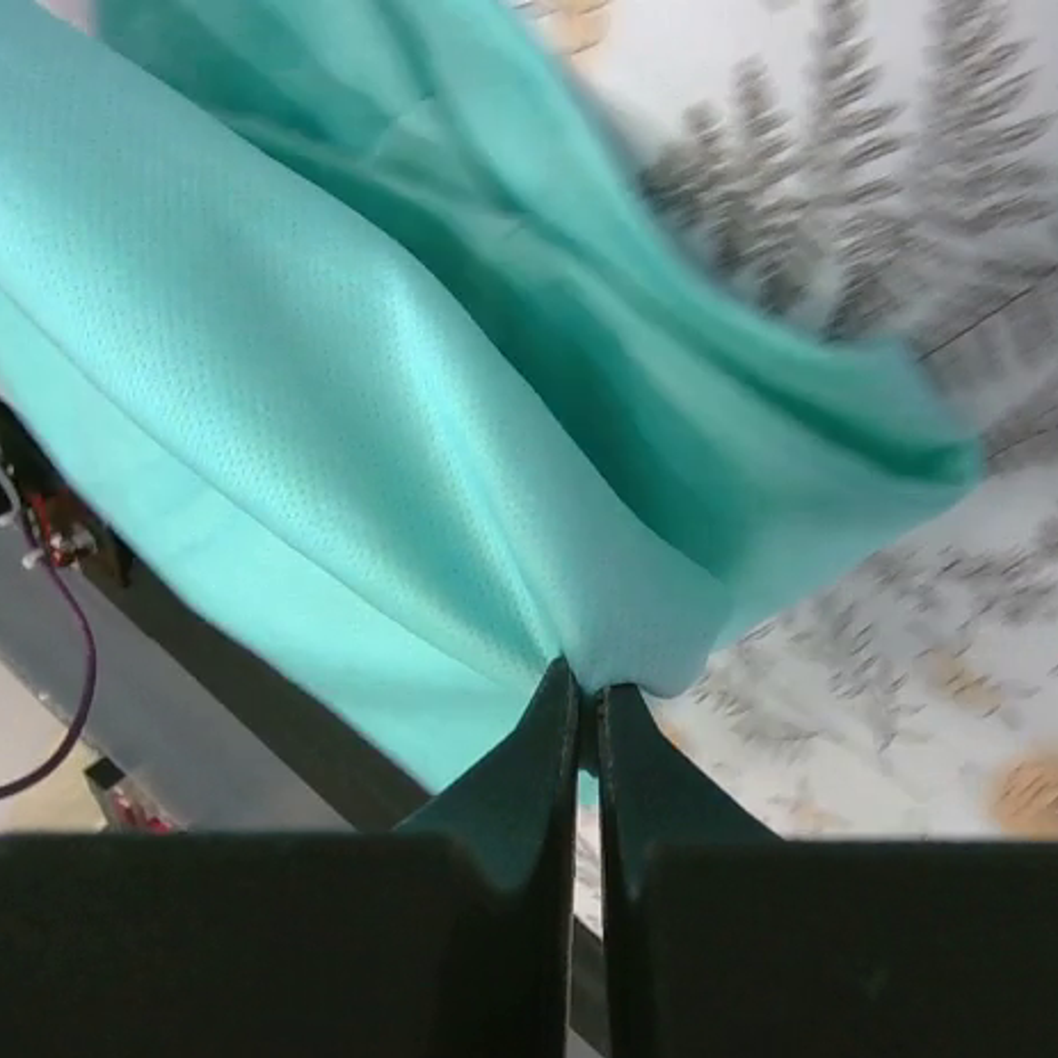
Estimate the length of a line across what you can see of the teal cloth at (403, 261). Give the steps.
Actual span ≈ 12.5 cm
Edge pixels: (146, 560), (564, 75)
Apparent span = √((564 - 146)² + (560 - 75)²) = 640 px
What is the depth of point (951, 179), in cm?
13.6
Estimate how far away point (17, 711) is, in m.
2.300
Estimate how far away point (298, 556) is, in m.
0.166
